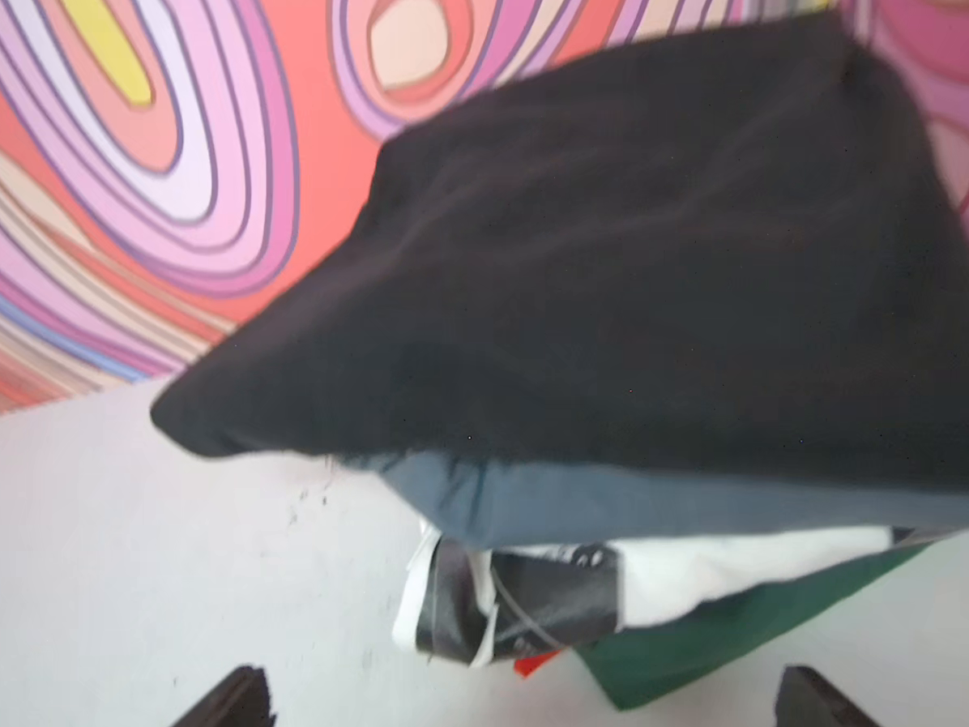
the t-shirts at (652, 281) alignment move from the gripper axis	Right by 3.7 centimeters; up by 4.6 centimeters.
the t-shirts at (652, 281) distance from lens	14.3 centimeters.
